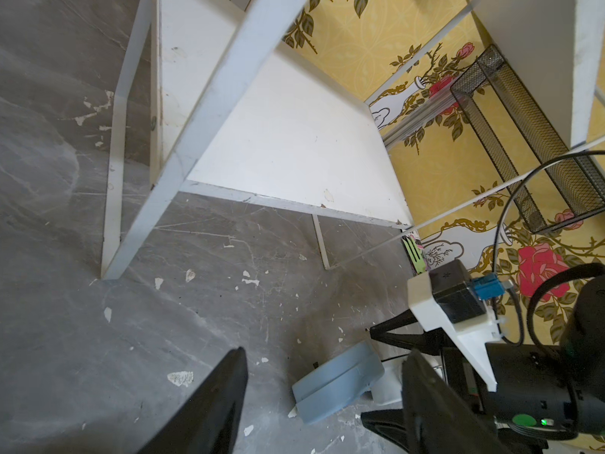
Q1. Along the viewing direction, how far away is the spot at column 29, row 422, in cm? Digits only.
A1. 18.1

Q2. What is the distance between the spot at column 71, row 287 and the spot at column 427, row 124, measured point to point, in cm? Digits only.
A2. 94.1

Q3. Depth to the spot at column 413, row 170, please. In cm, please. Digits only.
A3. 84.9

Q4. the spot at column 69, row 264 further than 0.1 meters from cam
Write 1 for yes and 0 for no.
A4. 1

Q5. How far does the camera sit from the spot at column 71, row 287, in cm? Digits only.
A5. 21.8

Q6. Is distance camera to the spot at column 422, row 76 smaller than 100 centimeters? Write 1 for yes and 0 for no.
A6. 1

